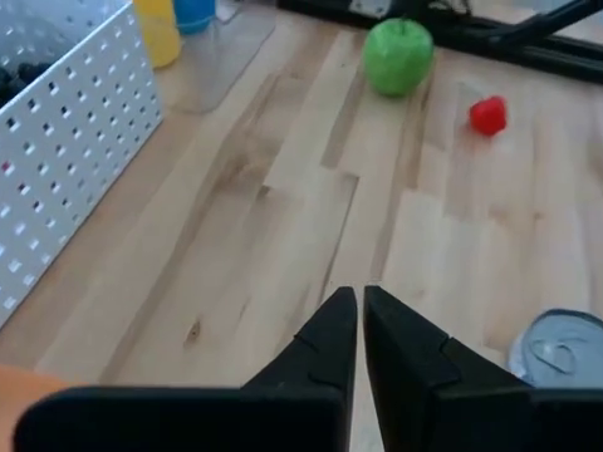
From this vantage point, how far off is the apple @ (x=398, y=57) in centimeters? Approx. 43.8 cm.
What distance separates point (x=182, y=176) from the camera in centimeters? Approx. 39.5 cm.
How far is the apple @ (x=398, y=57) to point (x=416, y=117) in centimeters? Approx. 7.0 cm.
distance from point (x=503, y=123) to point (x=0, y=101) in centimeters? Approx. 48.6 cm.
Quick check: how far is point (x=462, y=118) from point (x=476, y=337) in centimeters? Approx. 27.1 cm.
How far is it from point (x=258, y=344) over to point (x=182, y=176) in centimeters? Approx. 18.2 cm.
Is point (x=503, y=123) or is point (x=476, y=337) the farther one from the camera? Point (x=503, y=123).
